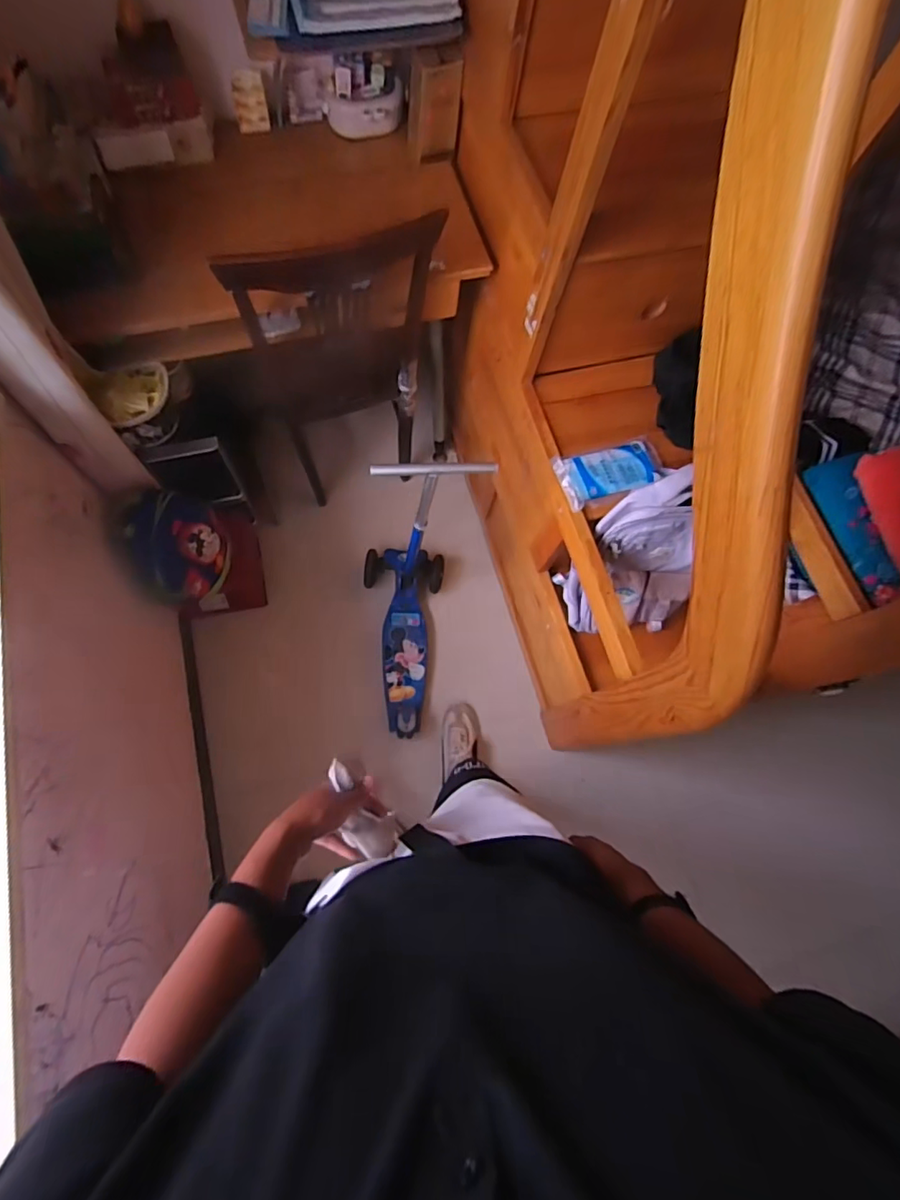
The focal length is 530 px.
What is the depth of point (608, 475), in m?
1.08
